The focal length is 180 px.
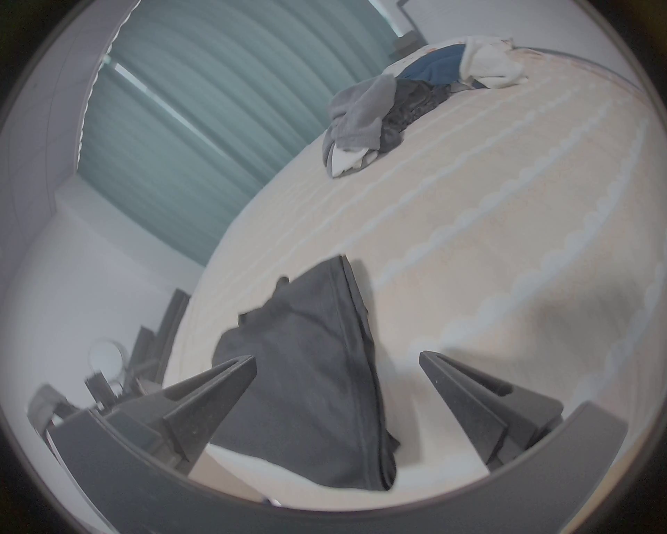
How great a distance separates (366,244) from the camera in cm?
20.2

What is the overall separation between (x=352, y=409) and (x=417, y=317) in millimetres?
81

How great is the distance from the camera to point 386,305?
147 mm

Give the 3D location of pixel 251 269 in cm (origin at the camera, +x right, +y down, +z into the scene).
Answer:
(-20.1, 0.6, 42.1)

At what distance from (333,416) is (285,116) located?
169.9cm

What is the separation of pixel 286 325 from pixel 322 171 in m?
0.423

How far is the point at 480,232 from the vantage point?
0.119 metres

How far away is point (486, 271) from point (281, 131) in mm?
1663

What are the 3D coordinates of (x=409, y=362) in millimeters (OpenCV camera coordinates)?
(53, 66, 111)

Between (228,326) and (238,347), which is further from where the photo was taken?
(228,326)

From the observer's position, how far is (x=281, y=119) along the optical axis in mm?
1154

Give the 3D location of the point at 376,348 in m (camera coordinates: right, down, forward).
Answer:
(0.034, 0.064, 0.133)

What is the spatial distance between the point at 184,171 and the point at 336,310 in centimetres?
211.8

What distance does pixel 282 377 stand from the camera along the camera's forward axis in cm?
15.7

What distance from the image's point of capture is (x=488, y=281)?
10.0 centimetres

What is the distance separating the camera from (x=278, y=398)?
14.7 centimetres

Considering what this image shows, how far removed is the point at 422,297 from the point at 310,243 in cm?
20.0

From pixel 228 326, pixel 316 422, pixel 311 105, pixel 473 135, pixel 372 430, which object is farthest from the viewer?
pixel 311 105

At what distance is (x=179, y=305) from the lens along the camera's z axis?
1.875m

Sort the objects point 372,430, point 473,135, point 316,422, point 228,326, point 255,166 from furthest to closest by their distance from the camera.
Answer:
1. point 255,166
2. point 228,326
3. point 473,135
4. point 316,422
5. point 372,430

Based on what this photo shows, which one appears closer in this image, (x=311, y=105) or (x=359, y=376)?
(x=359, y=376)

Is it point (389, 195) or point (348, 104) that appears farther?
point (348, 104)

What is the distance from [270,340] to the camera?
19.4cm
